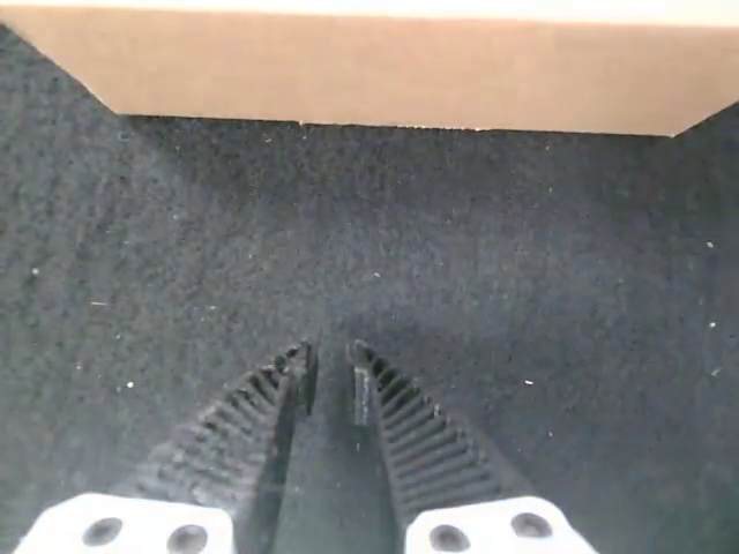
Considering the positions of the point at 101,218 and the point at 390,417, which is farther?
the point at 101,218

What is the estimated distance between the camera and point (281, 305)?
15.4cm

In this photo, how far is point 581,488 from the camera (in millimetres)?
153

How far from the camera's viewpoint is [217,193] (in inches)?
6.09

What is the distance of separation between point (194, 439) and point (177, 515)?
0.067 ft

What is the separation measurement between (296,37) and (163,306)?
0.085 m

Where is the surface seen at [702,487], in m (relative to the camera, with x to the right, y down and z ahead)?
(0.099, 0.063, 0.152)

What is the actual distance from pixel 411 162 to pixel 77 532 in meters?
0.123

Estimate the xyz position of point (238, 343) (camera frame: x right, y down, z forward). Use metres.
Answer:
(-0.036, 0.021, 0.153)

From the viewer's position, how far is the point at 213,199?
0.154 m

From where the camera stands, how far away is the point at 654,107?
14.1cm

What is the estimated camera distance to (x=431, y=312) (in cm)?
15.6

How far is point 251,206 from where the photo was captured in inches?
6.11

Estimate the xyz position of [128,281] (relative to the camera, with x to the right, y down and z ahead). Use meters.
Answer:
(-0.068, 0.003, 0.152)

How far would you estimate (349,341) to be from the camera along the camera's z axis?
0.497 feet

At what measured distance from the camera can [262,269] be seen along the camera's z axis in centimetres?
15.4

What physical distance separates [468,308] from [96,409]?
0.363 feet

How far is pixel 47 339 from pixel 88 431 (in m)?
0.028

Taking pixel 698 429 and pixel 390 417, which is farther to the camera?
pixel 698 429

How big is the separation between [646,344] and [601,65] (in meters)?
0.083
